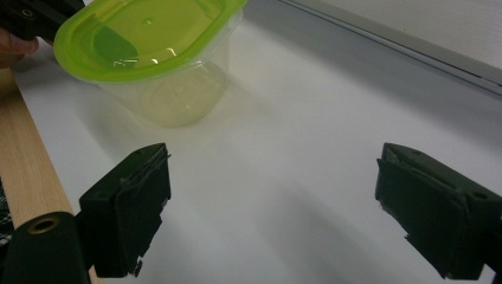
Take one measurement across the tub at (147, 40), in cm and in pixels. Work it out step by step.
Physical size ≈ 11.7 cm
Edge pixels: (60, 63), (227, 63)
Size in the image = 227 − 60 = 167 px
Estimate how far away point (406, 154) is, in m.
0.079
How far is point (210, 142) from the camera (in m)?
0.175
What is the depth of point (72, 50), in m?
0.143
